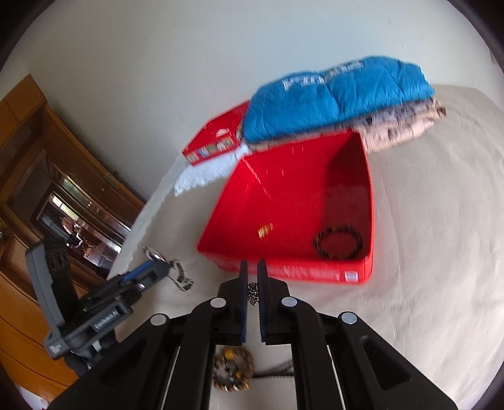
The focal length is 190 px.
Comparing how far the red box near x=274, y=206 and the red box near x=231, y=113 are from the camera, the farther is the red box near x=231, y=113.
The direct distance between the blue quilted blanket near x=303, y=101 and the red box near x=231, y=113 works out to 42 cm.
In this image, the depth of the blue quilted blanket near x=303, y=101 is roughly 36 cm.
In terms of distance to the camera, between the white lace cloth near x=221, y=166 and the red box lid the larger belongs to the red box lid.
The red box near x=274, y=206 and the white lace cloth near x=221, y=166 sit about 25 cm from each other.
